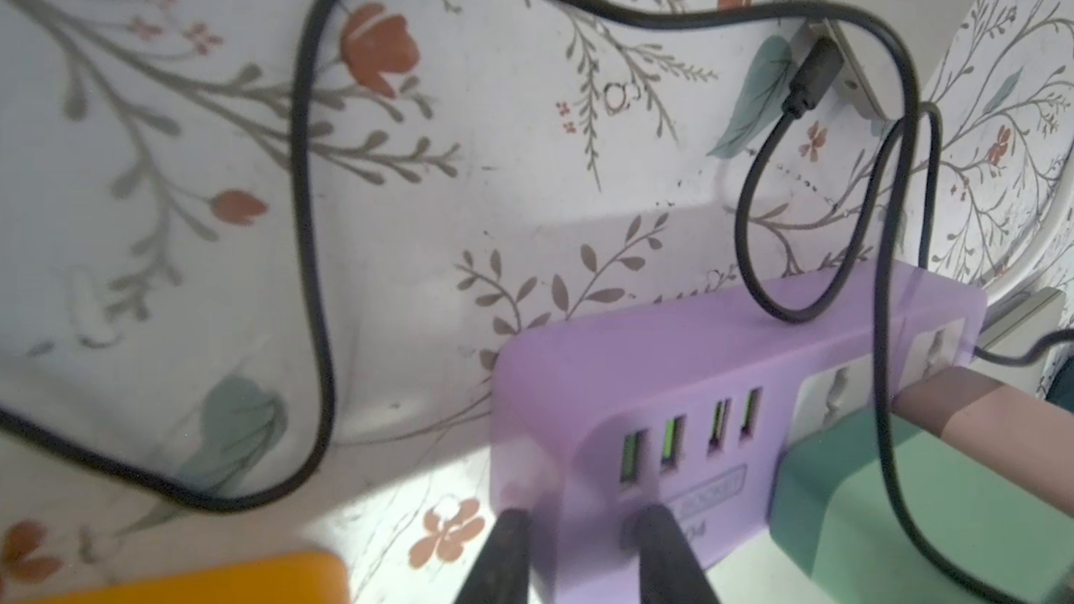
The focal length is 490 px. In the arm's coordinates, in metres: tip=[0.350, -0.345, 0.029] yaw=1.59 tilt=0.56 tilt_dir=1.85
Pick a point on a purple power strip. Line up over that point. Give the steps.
Purple power strip: pixel (598, 378)
Spot straight below the gripper: (597, 532)
Error right in the picture ≈ 0.003 m
Error up in the picture ≈ 0.030 m
Picture right, in the arm's axes = (cos(yaw), sin(yaw)) = (cos(1.59), sin(1.59)) = (-0.019, 1.000)
Picture up, in the arm's axes = (-sin(yaw), cos(yaw)) = (-1.000, -0.019)
Move = error right * picture right + error up * picture up = 0.003 * (-0.019, 1.000) + 0.030 * (-1.000, -0.019) = (-0.030, 0.002) m
Goal = tip + move = (0.350, -0.345) + (-0.030, 0.002) = (0.320, -0.343) m
Distance to move = sqrt((-0.030)^2 + 0.002^2) = 0.030 m
Already lined up (within 0.02 m)? 0.030 >= 0.02, so no
